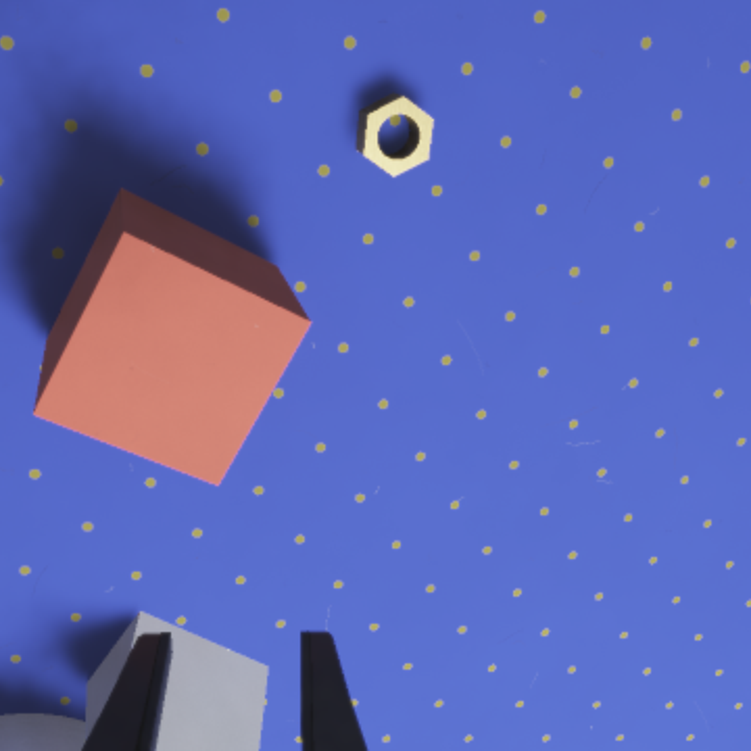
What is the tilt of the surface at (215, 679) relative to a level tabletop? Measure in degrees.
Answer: 64
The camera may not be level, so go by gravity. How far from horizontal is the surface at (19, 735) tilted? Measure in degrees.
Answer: 81
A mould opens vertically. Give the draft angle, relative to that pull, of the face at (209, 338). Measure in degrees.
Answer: 90
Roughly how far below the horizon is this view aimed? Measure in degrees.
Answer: 62
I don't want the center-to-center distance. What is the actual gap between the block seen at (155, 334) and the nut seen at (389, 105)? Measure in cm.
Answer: 4.1
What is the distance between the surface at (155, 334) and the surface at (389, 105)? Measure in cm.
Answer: 9.3
